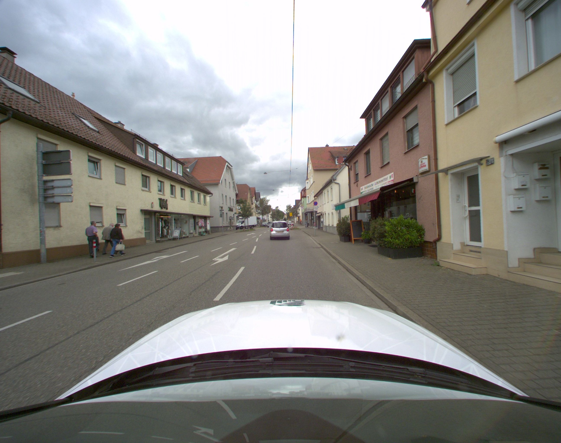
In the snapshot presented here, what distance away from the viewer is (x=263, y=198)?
61672 millimetres

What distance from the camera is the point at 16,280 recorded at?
21.0ft

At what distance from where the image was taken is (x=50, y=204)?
956 cm

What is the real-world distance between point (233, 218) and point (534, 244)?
40.6 meters

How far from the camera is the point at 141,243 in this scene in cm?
1525

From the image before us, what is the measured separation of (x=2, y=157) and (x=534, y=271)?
1625 centimetres

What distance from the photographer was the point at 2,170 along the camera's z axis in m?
7.92

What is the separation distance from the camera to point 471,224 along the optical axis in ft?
18.5

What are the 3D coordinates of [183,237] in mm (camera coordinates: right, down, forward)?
(-10626, 1818, 22049)

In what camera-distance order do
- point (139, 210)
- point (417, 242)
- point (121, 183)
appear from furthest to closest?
point (139, 210)
point (121, 183)
point (417, 242)

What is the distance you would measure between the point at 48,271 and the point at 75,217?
13.8 feet

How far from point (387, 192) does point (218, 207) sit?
29.0 meters

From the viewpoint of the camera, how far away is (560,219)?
166 inches

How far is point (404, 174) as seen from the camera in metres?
8.18

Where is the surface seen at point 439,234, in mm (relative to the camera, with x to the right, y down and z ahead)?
(4598, 404, 6227)

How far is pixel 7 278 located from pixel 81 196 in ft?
18.9

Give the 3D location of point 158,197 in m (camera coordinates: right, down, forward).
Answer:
(-10.71, -1.93, 17.85)

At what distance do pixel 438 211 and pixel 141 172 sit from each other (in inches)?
725

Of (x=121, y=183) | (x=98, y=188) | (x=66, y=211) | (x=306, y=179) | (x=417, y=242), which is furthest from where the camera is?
(x=306, y=179)

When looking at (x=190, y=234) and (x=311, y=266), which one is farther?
(x=190, y=234)

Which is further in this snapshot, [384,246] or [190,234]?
[190,234]

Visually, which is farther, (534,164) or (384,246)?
(384,246)

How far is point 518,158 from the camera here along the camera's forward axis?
4411 mm
